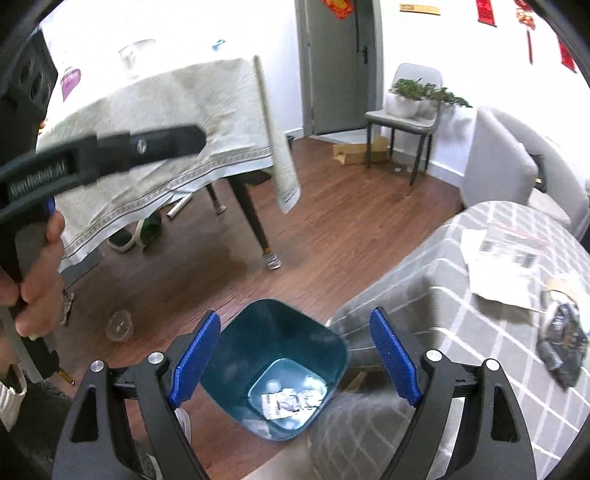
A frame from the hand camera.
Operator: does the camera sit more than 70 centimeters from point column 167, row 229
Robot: Yes
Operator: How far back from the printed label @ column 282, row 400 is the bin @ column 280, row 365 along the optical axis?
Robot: 10.7 centimeters
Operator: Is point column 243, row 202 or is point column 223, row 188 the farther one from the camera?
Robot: Point column 223, row 188
